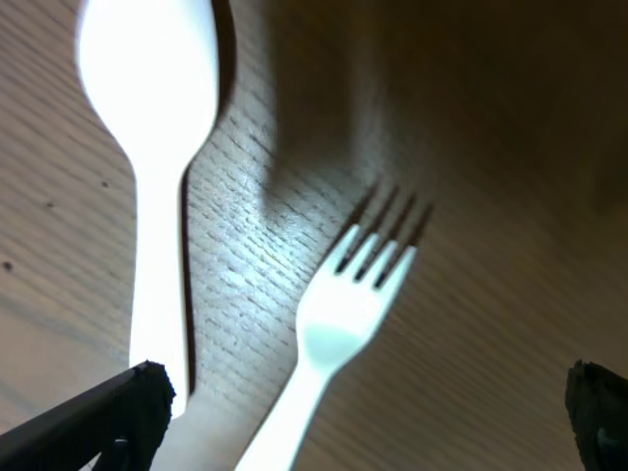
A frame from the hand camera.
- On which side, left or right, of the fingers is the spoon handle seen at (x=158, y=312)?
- left
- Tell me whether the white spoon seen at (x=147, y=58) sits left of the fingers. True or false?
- true
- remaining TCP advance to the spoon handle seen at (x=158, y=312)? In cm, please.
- about 4.5 centimetres
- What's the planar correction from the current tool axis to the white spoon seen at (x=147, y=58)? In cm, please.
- 5.1 centimetres to the left, 6.6 centimetres up
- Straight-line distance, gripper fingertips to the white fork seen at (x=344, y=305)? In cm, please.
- about 3.9 centimetres
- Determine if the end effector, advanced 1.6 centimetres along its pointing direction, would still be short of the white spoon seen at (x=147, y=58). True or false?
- true
